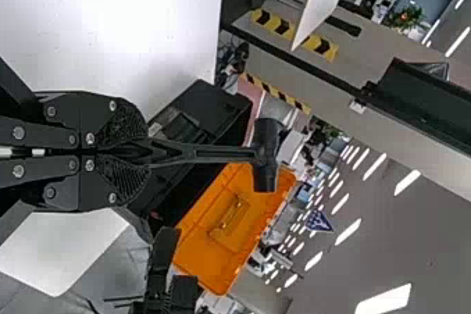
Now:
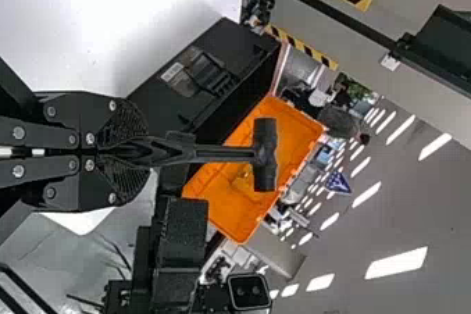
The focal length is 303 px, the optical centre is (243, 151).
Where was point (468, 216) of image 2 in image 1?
[446, 249]
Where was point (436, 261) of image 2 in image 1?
[421, 299]
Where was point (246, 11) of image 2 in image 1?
[222, 62]
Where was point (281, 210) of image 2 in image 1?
[264, 252]
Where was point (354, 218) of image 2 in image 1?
[338, 257]
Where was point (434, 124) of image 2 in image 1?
[403, 162]
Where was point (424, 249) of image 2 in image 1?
[407, 286]
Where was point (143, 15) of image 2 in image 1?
[124, 85]
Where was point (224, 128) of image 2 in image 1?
[201, 180]
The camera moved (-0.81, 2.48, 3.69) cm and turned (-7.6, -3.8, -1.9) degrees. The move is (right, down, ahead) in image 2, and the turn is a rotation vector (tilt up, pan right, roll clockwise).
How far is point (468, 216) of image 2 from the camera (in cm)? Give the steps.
In image 1: (446, 249)
Lens distortion: small
Without the rotation = (446, 249) rotated by (7.6, 3.8, 1.9) degrees = (466, 217)
Disparity in x = 466 - 468 = -2 px, too small to triangulate
Depth ≈ 308.1 cm
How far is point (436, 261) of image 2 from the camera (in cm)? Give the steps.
In image 1: (421, 299)
Lens distortion: small
Without the rotation = (421, 299) rotated by (7.6, 3.8, 1.9) degrees = (434, 263)
Disparity in x = 434 - 436 = -2 px, too small to triangulate
Depth ≈ 311.4 cm
